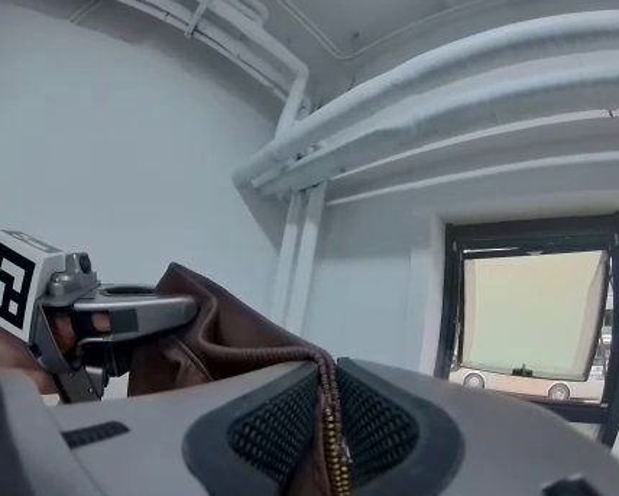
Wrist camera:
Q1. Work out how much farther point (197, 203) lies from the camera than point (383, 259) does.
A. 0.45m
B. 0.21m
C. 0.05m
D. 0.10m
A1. B

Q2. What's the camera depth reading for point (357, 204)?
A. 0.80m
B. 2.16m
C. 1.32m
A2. C

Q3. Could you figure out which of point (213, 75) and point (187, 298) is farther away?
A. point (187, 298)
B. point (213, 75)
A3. B

